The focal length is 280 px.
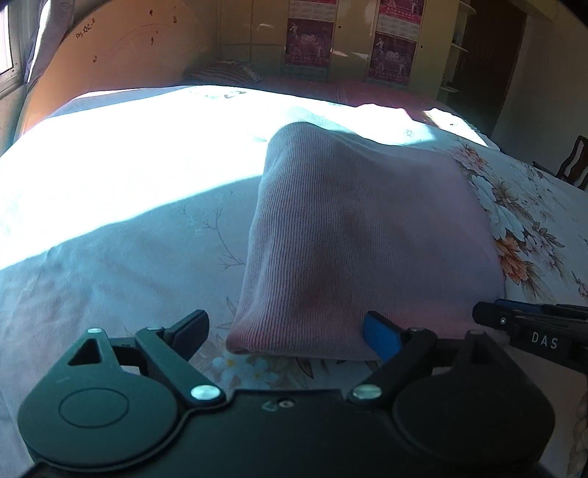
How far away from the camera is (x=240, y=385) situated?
14.6 centimetres

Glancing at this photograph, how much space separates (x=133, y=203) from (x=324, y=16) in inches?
95.15

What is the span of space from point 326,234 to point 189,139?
257 mm

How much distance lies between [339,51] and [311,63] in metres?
0.282

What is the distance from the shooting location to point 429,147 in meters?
0.392

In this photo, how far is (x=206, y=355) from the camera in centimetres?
15.6

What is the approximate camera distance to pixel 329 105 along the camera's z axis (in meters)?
0.457

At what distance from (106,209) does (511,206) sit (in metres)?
0.532

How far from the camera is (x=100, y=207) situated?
0.760ft

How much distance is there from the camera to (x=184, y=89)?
0.436 m

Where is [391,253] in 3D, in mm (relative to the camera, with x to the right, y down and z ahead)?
(72, 2, 181)

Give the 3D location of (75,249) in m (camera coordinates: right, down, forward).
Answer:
(-0.195, 0.000, 0.197)

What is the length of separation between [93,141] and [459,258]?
1.520 feet

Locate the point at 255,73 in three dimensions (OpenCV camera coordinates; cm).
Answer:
(-21.2, -116.1, 152.8)

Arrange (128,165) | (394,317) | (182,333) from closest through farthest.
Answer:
(182,333), (394,317), (128,165)

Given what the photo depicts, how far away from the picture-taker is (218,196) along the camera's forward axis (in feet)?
0.844

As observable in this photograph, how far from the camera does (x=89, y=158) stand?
27.6 cm

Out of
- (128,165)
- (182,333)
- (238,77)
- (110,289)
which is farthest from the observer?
(238,77)

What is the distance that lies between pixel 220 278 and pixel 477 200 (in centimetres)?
25.6

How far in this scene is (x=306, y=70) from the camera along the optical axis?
2052 mm

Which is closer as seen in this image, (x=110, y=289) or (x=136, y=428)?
(x=136, y=428)

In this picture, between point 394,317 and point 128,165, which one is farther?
point 128,165
